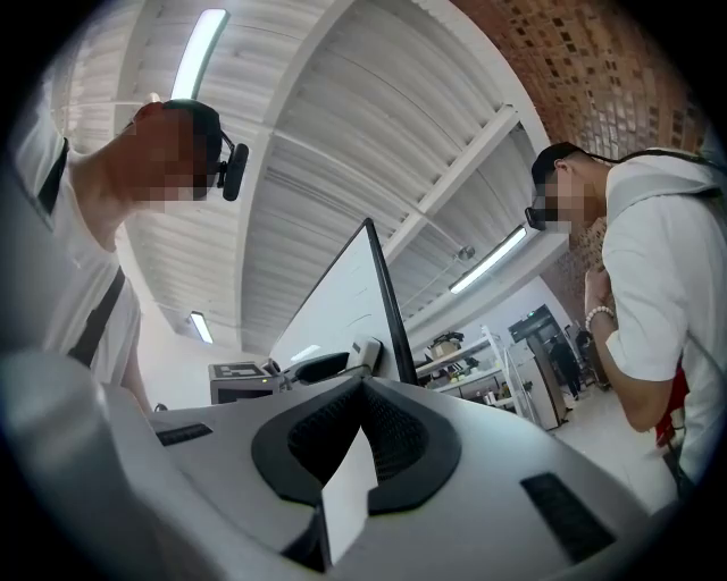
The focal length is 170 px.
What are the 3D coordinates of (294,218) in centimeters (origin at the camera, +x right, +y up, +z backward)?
(-72.5, 77.9, -173.0)

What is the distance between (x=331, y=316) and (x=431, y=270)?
2479 millimetres

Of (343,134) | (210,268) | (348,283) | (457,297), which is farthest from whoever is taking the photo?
(457,297)

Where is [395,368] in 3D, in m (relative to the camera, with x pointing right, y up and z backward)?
(0.053, -0.120, -0.245)

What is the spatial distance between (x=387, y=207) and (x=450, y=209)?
804 mm

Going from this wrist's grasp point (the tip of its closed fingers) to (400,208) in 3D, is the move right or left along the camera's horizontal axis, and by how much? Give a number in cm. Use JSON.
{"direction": "right", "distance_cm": 44.7}

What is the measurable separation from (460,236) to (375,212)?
4.293 ft

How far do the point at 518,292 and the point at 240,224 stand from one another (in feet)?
15.338

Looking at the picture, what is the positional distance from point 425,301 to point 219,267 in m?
3.569

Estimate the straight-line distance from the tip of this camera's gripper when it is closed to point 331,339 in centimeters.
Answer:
36.4

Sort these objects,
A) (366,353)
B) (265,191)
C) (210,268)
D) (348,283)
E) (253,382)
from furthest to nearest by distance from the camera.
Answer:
(210,268), (265,191), (348,283), (366,353), (253,382)

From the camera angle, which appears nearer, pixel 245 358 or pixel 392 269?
pixel 392 269

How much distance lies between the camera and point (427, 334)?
3.815 metres

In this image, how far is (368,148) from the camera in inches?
50.89

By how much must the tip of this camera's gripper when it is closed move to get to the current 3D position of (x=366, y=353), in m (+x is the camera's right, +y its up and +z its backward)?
(0.014, -0.034, -0.119)

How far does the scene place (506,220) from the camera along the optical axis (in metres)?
2.003

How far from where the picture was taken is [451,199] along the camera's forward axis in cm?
174.6

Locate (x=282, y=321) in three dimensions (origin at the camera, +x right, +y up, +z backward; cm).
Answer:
(-158.0, -64.5, -323.4)

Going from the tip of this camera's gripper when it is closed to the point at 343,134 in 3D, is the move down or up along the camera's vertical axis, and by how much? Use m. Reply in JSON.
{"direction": "up", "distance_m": 1.391}

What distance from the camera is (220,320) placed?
2.950m

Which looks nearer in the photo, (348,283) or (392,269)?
(348,283)

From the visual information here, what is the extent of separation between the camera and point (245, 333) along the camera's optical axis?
3447 mm

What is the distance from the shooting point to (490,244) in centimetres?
234.6

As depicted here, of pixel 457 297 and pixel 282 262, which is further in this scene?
pixel 457 297

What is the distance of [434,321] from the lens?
378.3 cm

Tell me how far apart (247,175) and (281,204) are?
1.536ft

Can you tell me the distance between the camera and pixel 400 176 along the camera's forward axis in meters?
1.526
